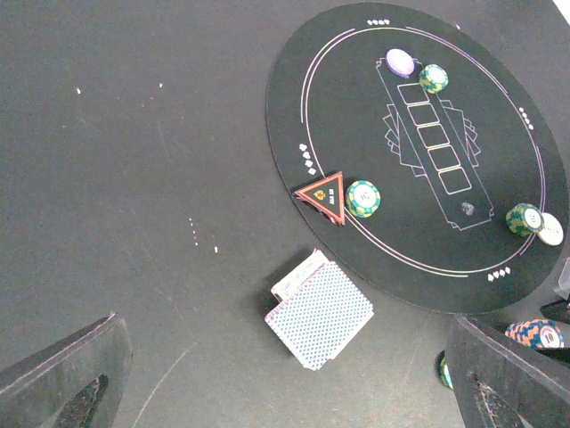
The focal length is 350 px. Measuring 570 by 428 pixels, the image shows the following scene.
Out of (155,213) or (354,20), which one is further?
(354,20)

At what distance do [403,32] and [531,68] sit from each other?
0.878ft

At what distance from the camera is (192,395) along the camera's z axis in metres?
0.31

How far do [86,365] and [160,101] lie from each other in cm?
37.8

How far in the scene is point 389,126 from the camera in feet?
1.57

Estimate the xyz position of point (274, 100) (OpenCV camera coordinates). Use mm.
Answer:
(-14, -146, 440)

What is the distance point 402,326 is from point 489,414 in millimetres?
328

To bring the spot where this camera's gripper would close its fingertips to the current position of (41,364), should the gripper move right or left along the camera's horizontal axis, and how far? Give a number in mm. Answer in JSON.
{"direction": "left", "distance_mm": 47}

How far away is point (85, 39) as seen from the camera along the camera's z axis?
15.63 inches

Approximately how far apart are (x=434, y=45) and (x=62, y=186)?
1.858 ft

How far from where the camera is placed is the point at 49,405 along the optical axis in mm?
62

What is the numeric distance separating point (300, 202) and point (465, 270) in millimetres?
226

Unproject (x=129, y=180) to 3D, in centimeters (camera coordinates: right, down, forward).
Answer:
(-16.1, -3.7, 36.0)

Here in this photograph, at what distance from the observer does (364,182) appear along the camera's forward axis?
16.33 inches

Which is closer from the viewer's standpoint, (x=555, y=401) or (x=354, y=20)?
(x=555, y=401)

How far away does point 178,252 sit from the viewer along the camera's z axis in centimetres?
35.0

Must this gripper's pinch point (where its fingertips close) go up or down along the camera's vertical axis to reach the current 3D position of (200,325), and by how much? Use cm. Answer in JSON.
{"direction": "down", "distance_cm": 7.1}

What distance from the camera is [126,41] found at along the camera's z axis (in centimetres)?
41.0

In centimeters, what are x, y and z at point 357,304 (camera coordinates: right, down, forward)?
(7.2, 8.7, 34.8)

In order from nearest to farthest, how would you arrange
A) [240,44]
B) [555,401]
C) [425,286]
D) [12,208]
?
[555,401], [12,208], [425,286], [240,44]

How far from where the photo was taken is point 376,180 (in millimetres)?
443

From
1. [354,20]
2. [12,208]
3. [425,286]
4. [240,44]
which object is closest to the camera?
[12,208]

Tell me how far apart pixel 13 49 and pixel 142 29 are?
0.445ft

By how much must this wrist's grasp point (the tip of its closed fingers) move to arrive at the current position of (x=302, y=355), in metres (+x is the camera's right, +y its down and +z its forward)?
(0.015, 0.094, 0.225)

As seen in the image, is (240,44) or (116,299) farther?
(240,44)

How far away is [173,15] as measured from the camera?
441mm

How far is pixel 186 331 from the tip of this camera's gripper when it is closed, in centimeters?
26.2
